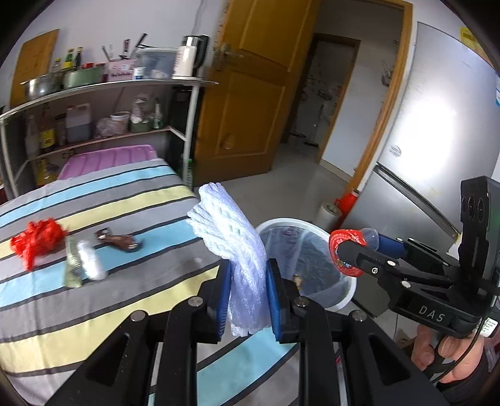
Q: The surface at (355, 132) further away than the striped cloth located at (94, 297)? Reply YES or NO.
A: YES.
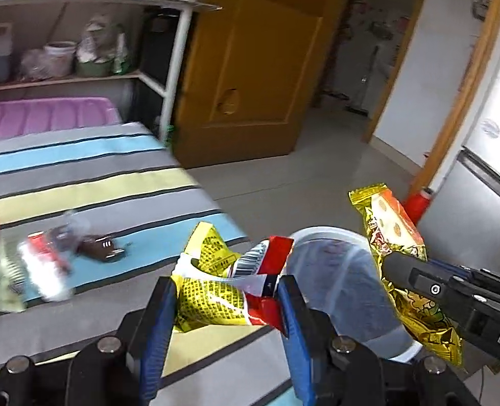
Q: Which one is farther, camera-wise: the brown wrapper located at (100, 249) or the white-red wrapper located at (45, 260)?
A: The brown wrapper.
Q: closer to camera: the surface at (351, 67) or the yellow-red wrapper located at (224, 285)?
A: The yellow-red wrapper located at (224, 285).
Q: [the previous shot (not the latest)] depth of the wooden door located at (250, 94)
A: 109.7 centimeters.
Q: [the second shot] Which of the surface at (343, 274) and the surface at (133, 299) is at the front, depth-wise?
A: The surface at (133, 299).
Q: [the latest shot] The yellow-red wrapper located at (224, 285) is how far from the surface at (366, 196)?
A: 11.6 centimeters.
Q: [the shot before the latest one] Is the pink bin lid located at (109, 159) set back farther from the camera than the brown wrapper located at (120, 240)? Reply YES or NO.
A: YES.
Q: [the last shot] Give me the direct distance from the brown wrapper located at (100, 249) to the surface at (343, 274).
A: 39.8 centimeters.
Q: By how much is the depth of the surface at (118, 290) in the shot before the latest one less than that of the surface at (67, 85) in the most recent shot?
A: 80.9 centimeters.
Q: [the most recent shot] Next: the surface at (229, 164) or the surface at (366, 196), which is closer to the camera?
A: The surface at (366, 196).
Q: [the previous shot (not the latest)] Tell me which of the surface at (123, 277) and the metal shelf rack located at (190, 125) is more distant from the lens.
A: The metal shelf rack located at (190, 125).
